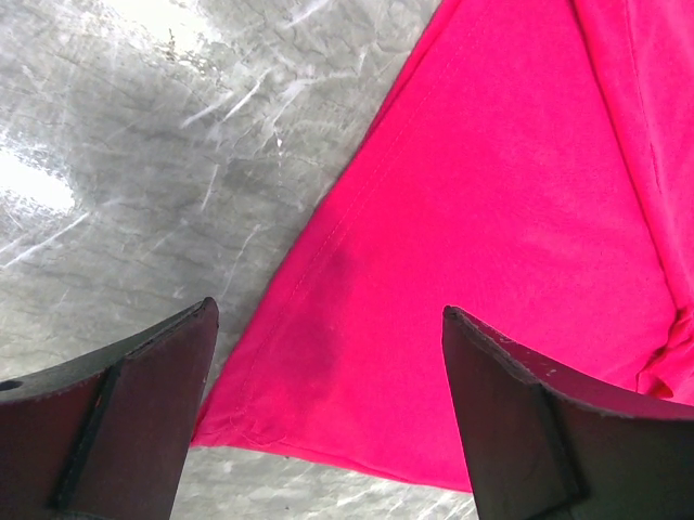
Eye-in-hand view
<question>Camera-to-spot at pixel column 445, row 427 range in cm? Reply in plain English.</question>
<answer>The depth is 30.1 cm.</answer>
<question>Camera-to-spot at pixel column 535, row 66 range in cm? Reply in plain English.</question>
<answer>The depth is 21.9 cm.</answer>
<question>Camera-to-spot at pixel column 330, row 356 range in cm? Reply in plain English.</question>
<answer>The depth is 23.5 cm.</answer>
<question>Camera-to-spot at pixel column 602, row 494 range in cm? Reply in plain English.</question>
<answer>The depth is 6.0 cm.</answer>
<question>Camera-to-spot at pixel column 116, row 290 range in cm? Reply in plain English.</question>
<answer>The depth is 17.6 cm.</answer>
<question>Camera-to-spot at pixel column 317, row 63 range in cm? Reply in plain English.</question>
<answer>The depth is 17.5 cm.</answer>
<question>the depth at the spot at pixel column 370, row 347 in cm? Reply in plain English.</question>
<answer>I'd say 24.4 cm.</answer>
